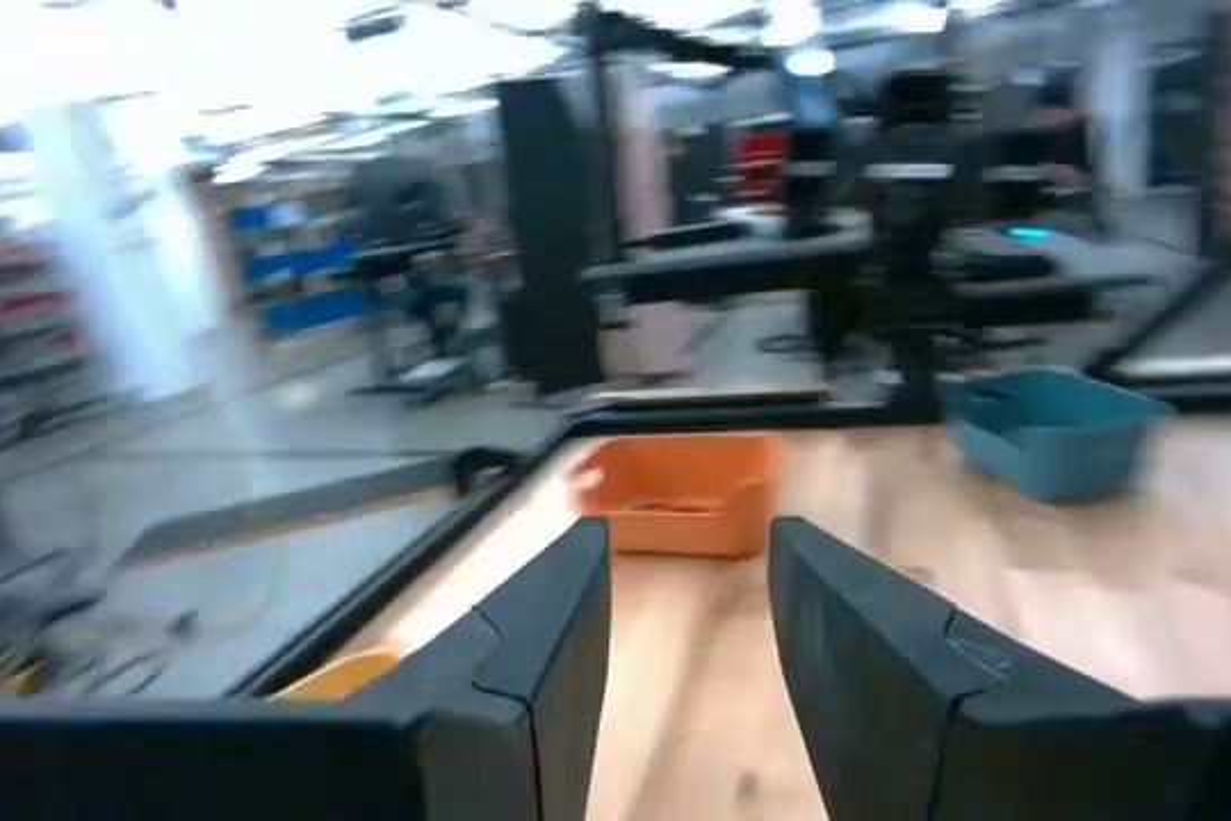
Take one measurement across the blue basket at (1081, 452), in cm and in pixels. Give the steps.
Real span: about 16.0 cm
Opposite edges: (941, 398), (1138, 464)
Span in pixels = sqrt((1138 - 941)^2 + (464 - 398)^2) = 208 px
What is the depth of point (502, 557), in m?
0.573
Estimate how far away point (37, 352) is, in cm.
436.3
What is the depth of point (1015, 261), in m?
1.009
